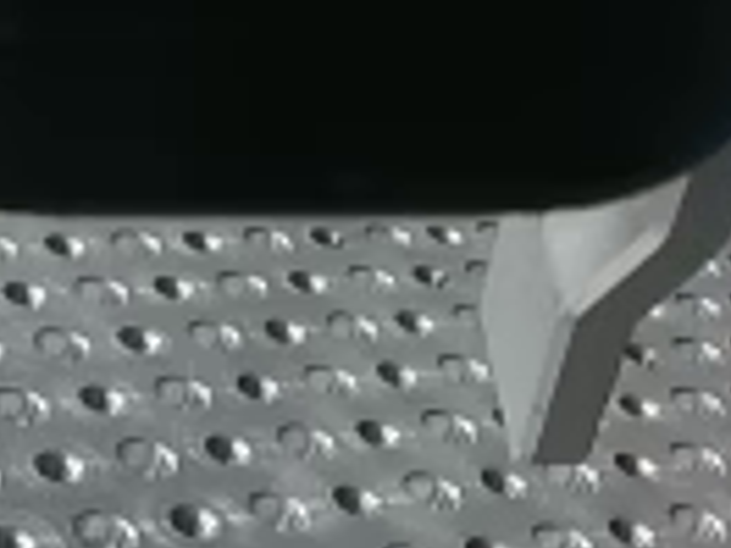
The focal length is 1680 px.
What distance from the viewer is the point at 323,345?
28.0 centimetres

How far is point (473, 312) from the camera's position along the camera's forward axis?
311 millimetres

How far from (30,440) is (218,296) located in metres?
0.061

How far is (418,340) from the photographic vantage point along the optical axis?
29.4 centimetres

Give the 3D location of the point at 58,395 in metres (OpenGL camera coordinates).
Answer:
(-0.044, -0.018, -0.242)

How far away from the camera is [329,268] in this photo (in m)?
0.307

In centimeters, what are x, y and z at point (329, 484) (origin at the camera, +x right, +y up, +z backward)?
(-0.5, -3.1, -24.6)

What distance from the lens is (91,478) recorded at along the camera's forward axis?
8.95 inches

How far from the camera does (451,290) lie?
0.314 meters

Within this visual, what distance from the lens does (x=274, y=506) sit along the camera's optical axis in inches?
9.37

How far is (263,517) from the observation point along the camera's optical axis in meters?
0.236

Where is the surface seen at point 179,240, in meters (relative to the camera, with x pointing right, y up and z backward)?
(-0.032, 0.006, -0.296)

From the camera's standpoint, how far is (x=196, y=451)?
0.241 metres

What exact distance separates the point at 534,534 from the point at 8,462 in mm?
81
